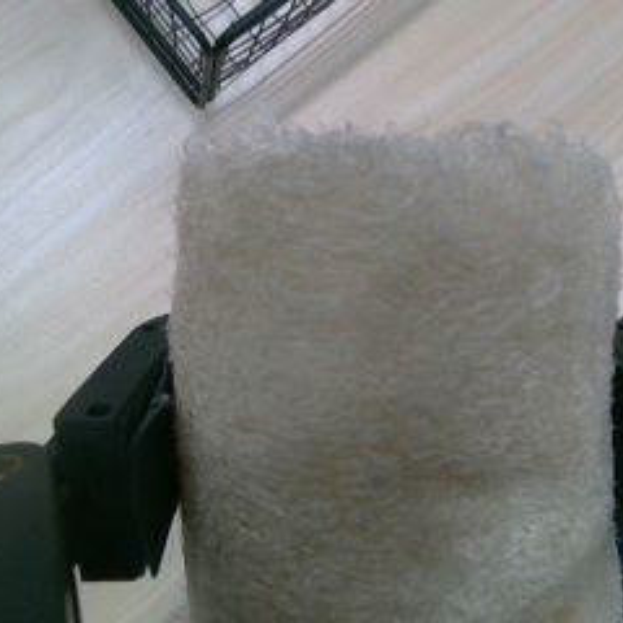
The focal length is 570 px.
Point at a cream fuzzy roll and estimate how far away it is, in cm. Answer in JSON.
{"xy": [398, 390], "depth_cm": 6.3}
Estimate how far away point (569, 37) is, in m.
0.266
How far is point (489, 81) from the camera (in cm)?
25.9
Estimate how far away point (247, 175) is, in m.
0.062
